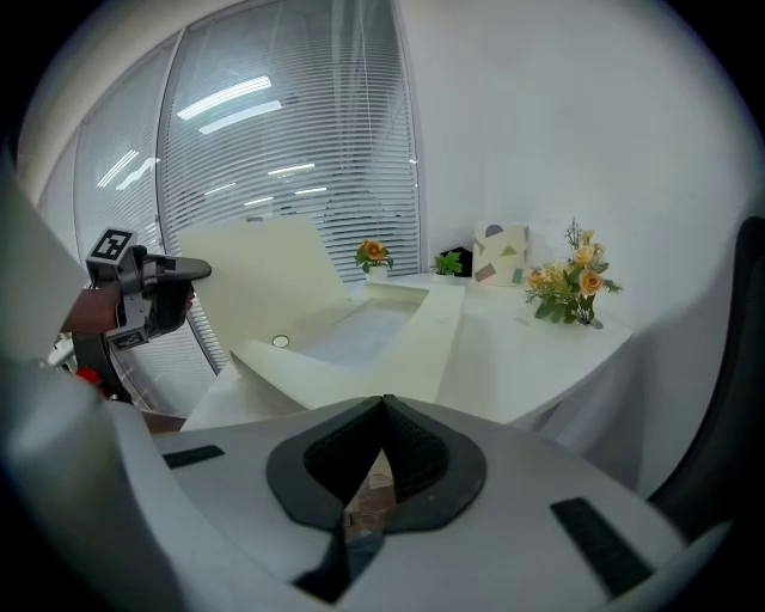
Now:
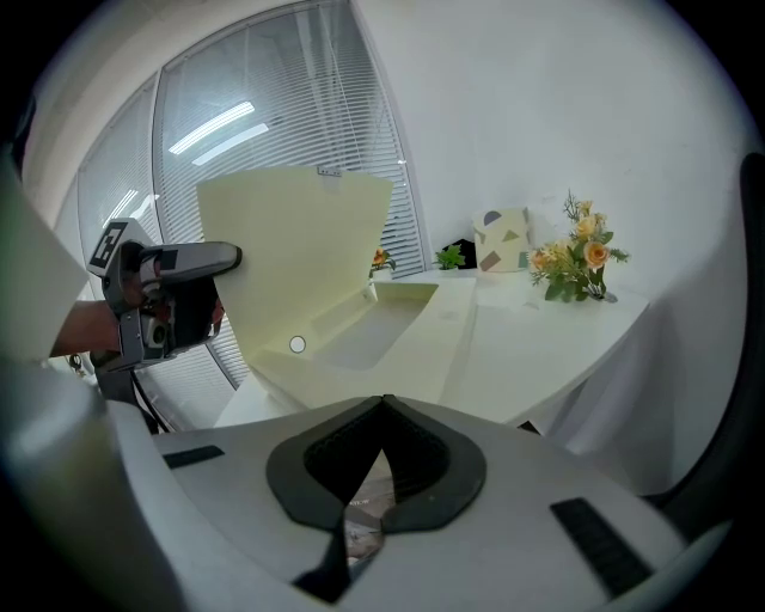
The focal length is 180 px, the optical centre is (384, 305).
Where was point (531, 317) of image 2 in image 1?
[520, 332]
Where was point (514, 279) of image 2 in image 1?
[507, 293]
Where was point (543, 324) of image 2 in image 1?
[531, 341]
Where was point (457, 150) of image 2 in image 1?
[468, 158]
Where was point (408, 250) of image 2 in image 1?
[405, 250]
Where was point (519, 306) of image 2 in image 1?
[509, 320]
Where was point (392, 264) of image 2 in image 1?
[390, 262]
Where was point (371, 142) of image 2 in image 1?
[384, 137]
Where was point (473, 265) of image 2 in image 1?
[469, 275]
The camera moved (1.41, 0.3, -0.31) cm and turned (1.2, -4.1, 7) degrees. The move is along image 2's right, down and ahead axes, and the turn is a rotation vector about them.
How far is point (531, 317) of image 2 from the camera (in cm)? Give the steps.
Same point in image 1: (520, 332)
Lens distortion: too large to triangulate
Depth by eye ~ 25.1 cm
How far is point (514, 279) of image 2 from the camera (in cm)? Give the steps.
Same point in image 1: (507, 293)
Lens distortion: too large to triangulate
Depth by eye ~ 41.8 cm
